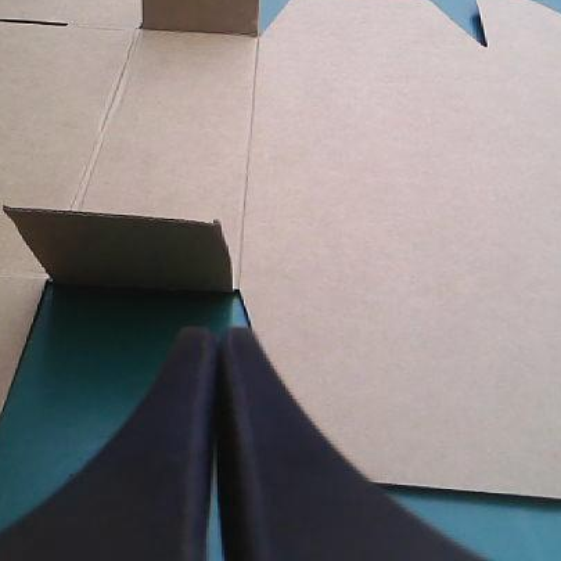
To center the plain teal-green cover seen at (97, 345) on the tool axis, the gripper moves 5.5 cm left and 10.8 cm down.
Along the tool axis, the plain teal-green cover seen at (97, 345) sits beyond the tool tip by 17.5 cm.
